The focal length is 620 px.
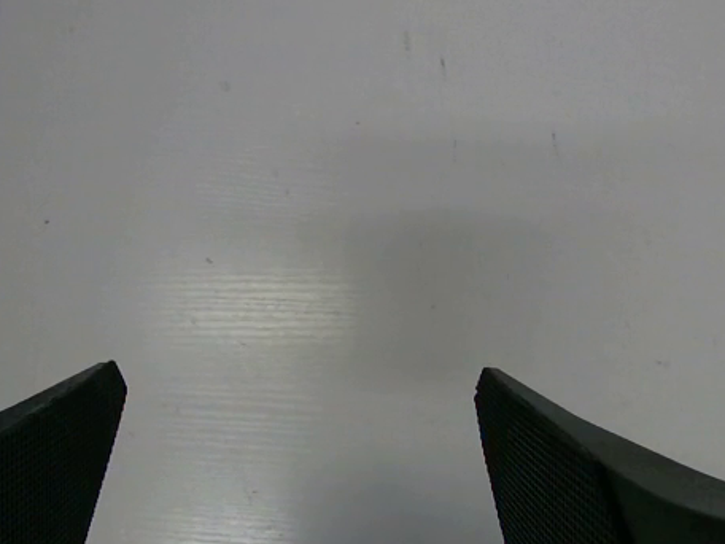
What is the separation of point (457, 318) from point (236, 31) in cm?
23.5

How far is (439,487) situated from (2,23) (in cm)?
40.8

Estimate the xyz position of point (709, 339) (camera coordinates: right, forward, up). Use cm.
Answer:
(21.3, 39.3, -4.2)

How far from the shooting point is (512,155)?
407 millimetres

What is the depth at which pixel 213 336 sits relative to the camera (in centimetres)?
37.1

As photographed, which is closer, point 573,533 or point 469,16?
point 573,533

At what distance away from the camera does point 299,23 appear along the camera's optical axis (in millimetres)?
415

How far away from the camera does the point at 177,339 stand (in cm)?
37.0

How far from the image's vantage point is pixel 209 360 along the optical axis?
0.369m

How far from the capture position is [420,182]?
39.9cm

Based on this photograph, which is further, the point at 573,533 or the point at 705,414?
the point at 705,414

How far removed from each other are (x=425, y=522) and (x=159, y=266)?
22.1 centimetres

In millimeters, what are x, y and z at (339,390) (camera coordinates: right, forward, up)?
(-14, 371, -71)

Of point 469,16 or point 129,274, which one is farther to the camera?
point 469,16

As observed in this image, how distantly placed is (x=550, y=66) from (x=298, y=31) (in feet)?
0.548

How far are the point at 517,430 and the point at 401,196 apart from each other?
11.34 inches

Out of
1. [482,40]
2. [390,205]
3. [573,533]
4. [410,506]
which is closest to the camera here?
[573,533]

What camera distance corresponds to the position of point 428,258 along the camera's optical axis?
390 mm

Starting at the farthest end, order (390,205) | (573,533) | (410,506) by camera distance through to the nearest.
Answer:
(390,205) > (410,506) > (573,533)

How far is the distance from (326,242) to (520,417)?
278 mm

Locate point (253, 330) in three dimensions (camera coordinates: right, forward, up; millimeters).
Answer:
(-66, 374, -35)

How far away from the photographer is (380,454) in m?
0.366

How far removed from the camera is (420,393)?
1.227 feet
